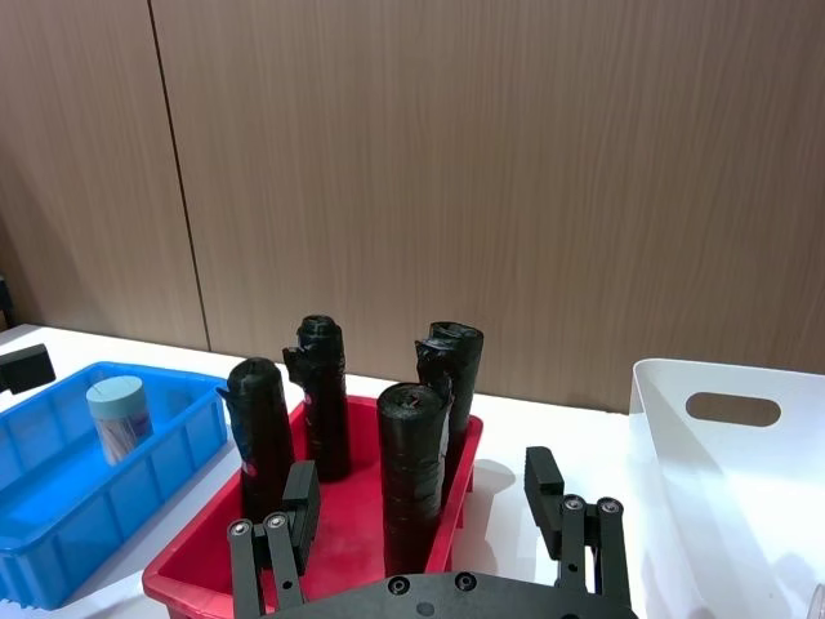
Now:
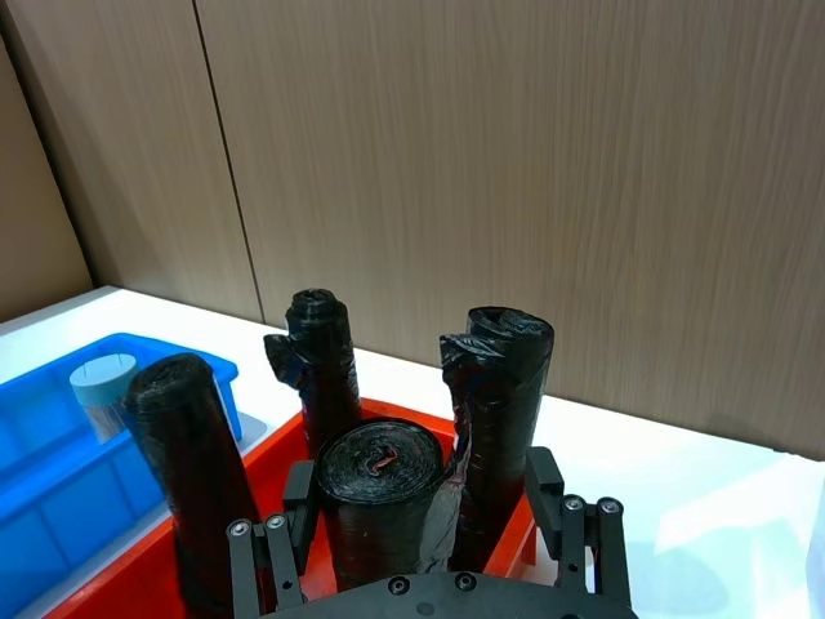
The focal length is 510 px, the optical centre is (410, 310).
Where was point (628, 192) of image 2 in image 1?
[511, 246]
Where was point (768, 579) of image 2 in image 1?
[606, 481]
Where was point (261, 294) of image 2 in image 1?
[208, 326]
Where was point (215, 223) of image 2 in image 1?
[165, 264]
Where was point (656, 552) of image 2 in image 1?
hidden
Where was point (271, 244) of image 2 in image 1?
[223, 282]
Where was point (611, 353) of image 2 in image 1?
[503, 356]
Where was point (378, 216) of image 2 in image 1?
[325, 259]
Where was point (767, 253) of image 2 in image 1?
[594, 285]
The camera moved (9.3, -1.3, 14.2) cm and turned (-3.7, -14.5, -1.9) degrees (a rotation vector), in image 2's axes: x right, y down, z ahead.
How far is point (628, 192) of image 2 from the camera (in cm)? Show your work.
Same point in image 1: (511, 246)
Lens distortion: small
Corrected for the turn = (511, 246) rotated by (3.7, 14.5, 1.9) degrees = (660, 211)
Parallax in x = 660 - 628 = 32 px
Pixels from centre = 660 - 410 = 250 px
Depth = (focal length * move right - pixels from centre * move ahead) / parallax = (510 * 9.3 - 250 * 14.2) / 32 = (4743 - 3550) / 32 = 1193 / 32 = 37.3 cm
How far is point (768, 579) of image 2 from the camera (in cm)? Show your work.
Same point in image 1: (606, 481)
Lens distortion: small
Corrected for the turn = (606, 481) rotated by (3.7, 14.5, 1.9) degrees = (761, 476)
Parallax in y = 476 - 579 = -103 px
Pixels from centre = 476 - 310 = 166 px
Depth = (focal length * move down - pixels from centre * move ahead) / parallax = (510 * (-1.3) - 166 * 14.2) / (-103) = (-663 - 2357.2) / (-103) = -3020.2 / (-103) = 29.3 cm
